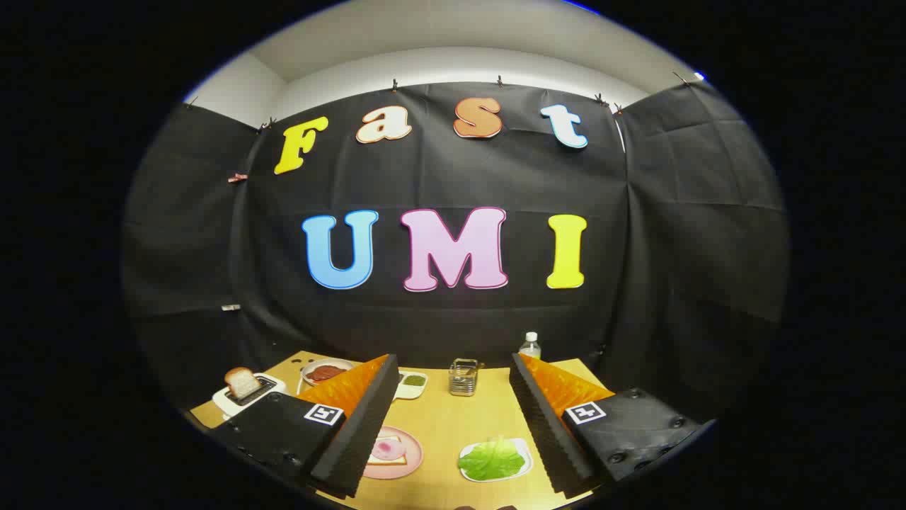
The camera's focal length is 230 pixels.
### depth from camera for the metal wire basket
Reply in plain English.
It's roughly 60.3 centimeters from the lens.

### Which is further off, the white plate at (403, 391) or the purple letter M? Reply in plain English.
The purple letter M.

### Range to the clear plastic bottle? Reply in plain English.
57.6 centimeters or so.

